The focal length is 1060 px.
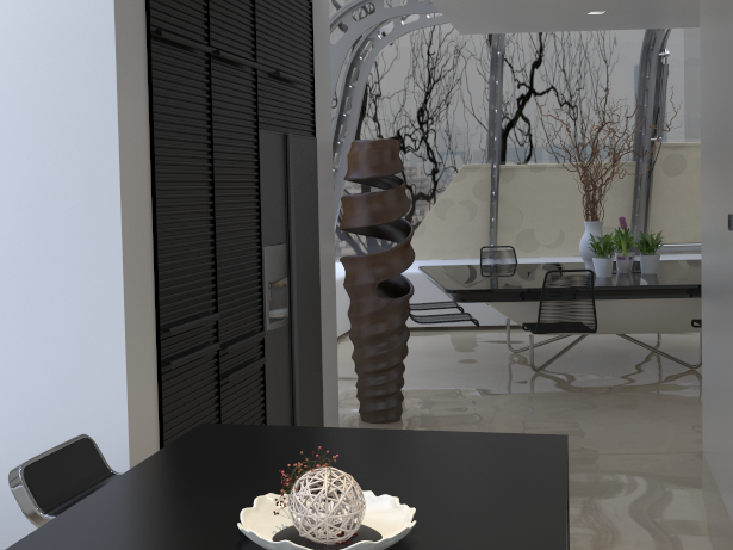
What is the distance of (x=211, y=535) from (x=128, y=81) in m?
1.97

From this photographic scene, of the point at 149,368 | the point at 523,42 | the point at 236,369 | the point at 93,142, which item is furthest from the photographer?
the point at 523,42

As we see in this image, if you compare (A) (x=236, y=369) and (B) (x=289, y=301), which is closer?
(A) (x=236, y=369)

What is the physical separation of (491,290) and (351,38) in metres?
2.90

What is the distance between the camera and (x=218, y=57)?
14.4ft

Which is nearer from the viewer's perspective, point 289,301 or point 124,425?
point 124,425

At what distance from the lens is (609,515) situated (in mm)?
4918

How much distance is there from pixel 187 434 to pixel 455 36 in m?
8.50

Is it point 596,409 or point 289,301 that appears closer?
point 289,301

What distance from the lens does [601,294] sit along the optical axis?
7.94 m

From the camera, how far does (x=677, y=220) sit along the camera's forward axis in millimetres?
11618

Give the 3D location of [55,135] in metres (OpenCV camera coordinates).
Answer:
(-1.05, -0.47, 3.50)

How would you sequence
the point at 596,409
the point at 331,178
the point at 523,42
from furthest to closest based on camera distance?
1. the point at 523,42
2. the point at 596,409
3. the point at 331,178

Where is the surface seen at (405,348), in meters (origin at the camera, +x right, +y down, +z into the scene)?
(0.25, 0.48, 6.91)

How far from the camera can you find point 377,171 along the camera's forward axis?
6.69m

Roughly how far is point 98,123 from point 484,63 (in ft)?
26.2

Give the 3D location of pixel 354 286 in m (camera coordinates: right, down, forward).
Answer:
(-0.08, 0.08, 6.76)

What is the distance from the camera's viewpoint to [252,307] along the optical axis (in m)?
4.81

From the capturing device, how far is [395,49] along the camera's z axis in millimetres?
10814

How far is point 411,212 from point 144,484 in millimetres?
9291

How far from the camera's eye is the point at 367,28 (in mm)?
9333

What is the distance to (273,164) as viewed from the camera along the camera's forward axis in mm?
5097

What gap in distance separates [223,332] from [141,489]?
7.00 ft
